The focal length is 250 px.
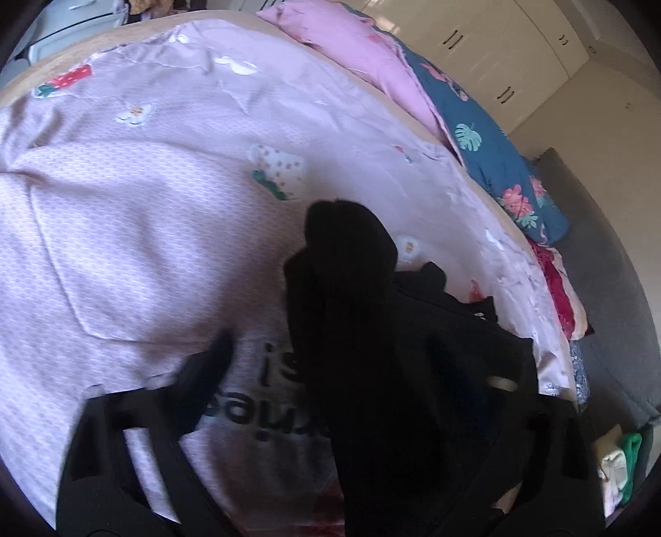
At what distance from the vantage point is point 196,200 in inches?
5.50

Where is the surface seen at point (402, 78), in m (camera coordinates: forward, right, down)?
(0.733, 0.267, -0.683)

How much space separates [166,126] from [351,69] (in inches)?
33.55

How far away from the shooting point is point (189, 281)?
121 mm

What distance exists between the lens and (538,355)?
381 mm

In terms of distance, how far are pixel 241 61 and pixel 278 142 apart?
8.08 inches

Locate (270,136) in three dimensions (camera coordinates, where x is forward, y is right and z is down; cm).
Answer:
(21.7, -5.7, -12.0)

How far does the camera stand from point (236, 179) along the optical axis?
15.5 centimetres

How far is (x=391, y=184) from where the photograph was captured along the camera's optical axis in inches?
12.21

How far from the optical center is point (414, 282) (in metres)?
0.21

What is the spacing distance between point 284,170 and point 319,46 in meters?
0.86

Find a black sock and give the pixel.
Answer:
(351, 314)

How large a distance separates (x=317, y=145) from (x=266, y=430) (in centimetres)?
26.3

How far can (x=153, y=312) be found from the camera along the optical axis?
0.10 metres

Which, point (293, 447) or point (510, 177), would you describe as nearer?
point (293, 447)

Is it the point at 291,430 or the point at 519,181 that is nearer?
the point at 291,430

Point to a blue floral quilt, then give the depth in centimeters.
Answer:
[496,174], 79.7 centimeters

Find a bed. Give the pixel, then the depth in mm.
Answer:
(124, 198), 110 mm

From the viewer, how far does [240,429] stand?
0.335 feet

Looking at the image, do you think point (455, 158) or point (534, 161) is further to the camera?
point (534, 161)
